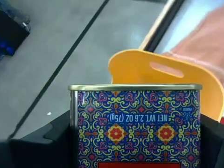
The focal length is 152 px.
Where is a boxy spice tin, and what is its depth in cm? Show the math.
Pixel: (136, 123)
Opposite edges: (71, 125), (199, 125)
Size in the image = 199 − 71 = 128 px
Real size ≈ 5.8 cm
Distance from the camera = focal length × real size ÷ size in the image = 152 × 5.8 ÷ 128 = 6.9 cm
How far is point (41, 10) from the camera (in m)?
2.661
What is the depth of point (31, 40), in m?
2.417
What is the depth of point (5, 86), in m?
2.181
